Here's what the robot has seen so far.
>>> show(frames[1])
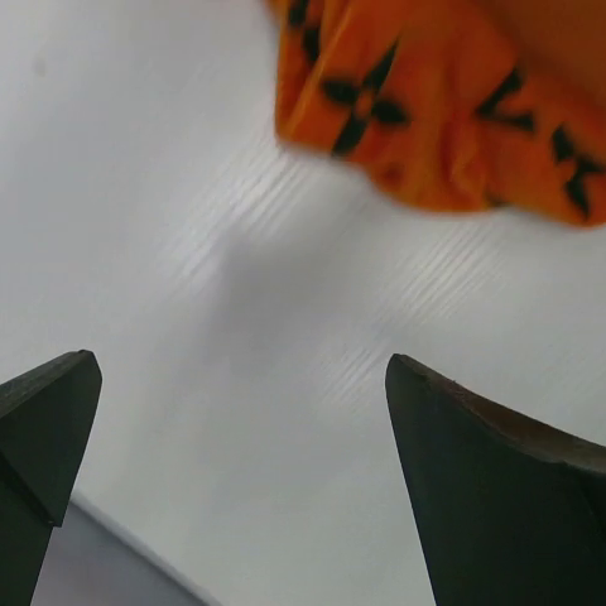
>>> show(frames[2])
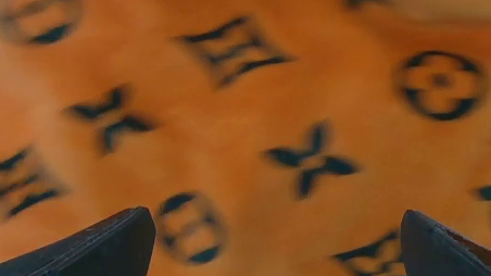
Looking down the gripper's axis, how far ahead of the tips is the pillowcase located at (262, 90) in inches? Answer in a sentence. Ignoring sideways offset, the pillowcase located at (262, 90) is ahead of the fingertips along the approach axis by 5.8 in.
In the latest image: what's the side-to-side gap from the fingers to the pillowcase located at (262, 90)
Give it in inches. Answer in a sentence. With respect to the gripper tips, the lateral displacement of the pillowcase located at (262, 90) is 0.6 in to the left.
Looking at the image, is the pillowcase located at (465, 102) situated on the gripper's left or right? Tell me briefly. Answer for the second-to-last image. The pillowcase located at (465, 102) lies to the gripper's right.
